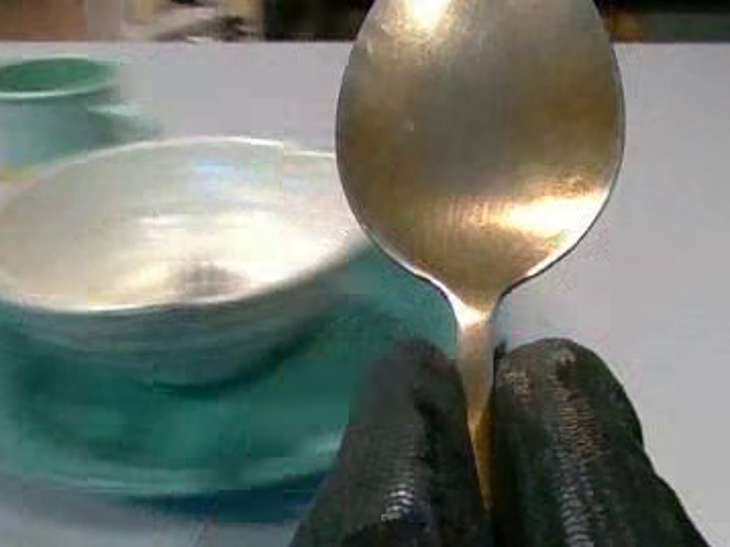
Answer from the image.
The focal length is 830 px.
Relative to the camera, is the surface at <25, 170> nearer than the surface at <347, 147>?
No
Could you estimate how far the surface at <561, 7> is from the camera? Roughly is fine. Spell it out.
One hundred nineteen millimetres
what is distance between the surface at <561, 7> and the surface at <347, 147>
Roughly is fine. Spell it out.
Thirty-seven millimetres
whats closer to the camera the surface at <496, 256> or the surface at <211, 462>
The surface at <496, 256>
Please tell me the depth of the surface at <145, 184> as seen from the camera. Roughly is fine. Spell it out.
Three hundred eighty millimetres
